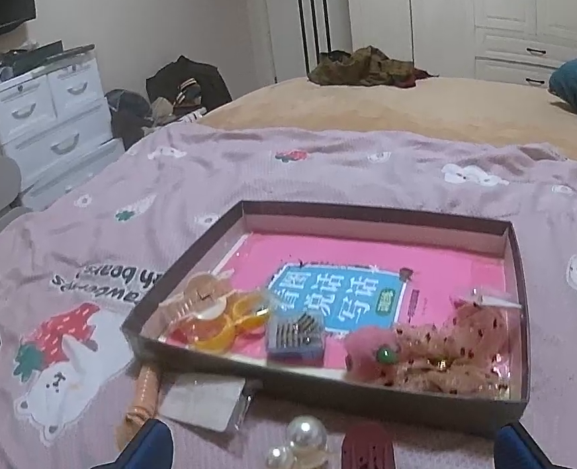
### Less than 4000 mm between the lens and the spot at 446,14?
yes

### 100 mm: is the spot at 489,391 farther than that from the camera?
yes

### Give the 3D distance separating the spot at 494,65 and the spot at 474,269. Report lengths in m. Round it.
Somewhere around 2.46 m.

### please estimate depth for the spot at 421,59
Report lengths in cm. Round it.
Roughly 242 cm.

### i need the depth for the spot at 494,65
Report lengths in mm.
The camera is 2229 mm from the spot at 494,65.

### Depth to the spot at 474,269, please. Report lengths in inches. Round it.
The depth is 14 in.

